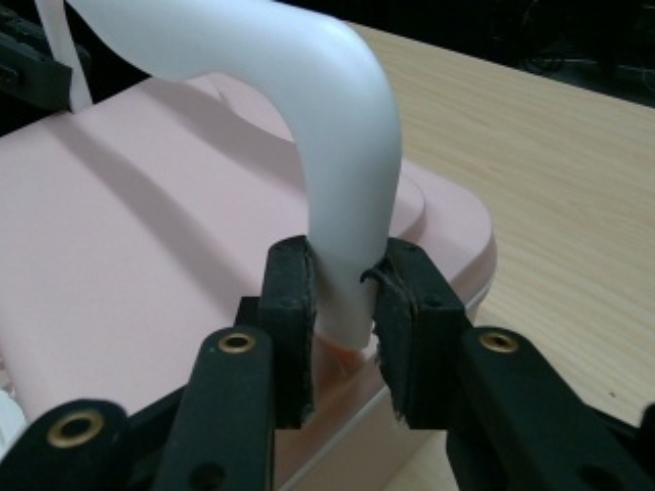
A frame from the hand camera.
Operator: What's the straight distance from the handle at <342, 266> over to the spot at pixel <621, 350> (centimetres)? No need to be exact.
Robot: 26
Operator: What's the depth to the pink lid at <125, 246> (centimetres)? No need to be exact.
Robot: 16
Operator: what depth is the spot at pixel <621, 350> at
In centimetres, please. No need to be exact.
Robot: 27
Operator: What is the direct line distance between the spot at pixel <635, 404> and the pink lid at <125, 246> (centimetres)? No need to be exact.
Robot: 27
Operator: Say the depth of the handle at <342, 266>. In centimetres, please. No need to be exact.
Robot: 9
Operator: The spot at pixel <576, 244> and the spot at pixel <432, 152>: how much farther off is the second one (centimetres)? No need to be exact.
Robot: 9
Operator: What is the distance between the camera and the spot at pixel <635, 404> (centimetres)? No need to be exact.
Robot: 25
